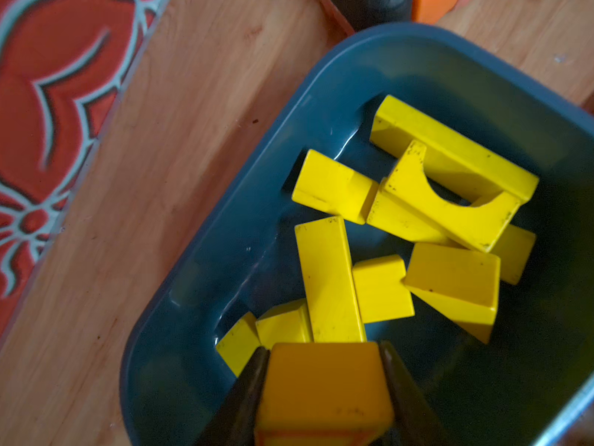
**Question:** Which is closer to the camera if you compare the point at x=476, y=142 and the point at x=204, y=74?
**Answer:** The point at x=476, y=142 is closest.

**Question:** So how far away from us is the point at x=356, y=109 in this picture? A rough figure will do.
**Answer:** The camera is 6 inches from the point at x=356, y=109.

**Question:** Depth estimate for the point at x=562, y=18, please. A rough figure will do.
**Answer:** It's about 5 inches away.

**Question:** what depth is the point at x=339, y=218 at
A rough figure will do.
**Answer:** 6 inches, roughly.

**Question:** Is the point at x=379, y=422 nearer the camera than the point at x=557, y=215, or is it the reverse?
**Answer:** Closer: the point at x=379, y=422

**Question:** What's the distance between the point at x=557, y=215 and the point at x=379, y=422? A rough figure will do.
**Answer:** ~5 inches

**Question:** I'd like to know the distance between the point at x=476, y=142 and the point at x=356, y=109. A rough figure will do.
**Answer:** Somewhere around 3 inches.

